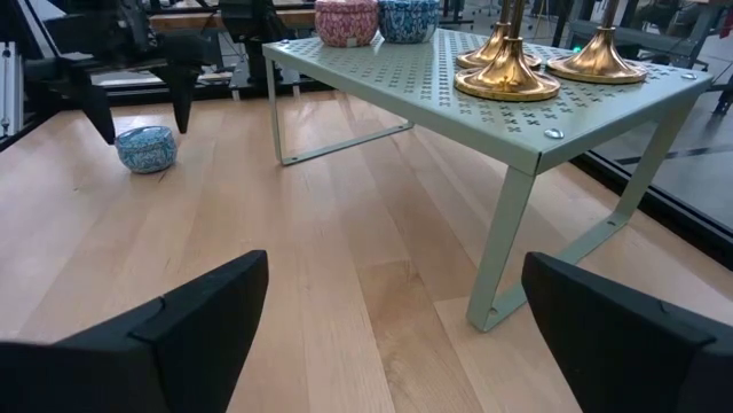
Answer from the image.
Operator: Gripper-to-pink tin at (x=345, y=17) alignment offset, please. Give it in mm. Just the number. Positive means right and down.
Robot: (-30, -99)
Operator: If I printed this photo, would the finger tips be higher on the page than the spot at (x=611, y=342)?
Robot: yes
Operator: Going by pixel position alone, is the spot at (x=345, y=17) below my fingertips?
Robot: no
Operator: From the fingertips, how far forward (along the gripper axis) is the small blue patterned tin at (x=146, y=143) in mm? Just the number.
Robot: 319
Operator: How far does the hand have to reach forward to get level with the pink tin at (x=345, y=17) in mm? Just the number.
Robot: 292
